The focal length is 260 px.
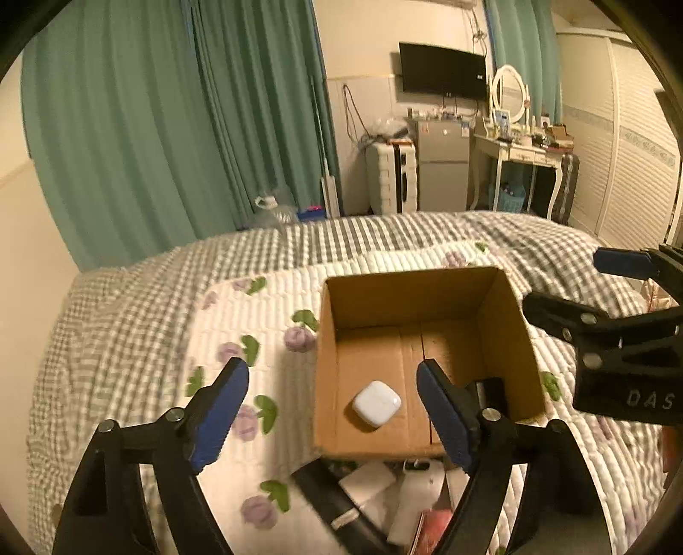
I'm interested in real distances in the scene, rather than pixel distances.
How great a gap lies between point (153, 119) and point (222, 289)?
1262mm

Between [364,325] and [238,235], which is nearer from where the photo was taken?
[364,325]

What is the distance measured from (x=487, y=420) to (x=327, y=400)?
19.8 centimetres

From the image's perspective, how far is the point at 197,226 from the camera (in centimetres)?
144.4

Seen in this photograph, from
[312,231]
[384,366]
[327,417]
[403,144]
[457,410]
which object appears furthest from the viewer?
[403,144]

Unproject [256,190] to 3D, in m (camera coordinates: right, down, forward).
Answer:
(-0.638, -0.868, 2.062)

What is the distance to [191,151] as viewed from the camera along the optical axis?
4.479 ft

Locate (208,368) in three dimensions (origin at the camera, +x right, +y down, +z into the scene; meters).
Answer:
(-0.169, 0.106, 0.326)

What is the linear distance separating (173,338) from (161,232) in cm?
103.4

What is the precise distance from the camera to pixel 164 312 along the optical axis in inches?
15.21

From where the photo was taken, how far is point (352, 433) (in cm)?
27.9

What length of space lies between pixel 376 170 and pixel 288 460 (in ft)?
5.676

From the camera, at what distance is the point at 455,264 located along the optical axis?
0.423 meters

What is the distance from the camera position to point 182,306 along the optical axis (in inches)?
15.79

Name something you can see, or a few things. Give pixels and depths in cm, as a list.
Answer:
- small white rounded case (377, 402): 28.2 cm
- open cardboard box (410, 295): 31.2 cm

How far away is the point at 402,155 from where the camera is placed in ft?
4.865

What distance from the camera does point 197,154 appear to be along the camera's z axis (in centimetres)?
143.4

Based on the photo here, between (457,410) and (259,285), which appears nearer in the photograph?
(457,410)
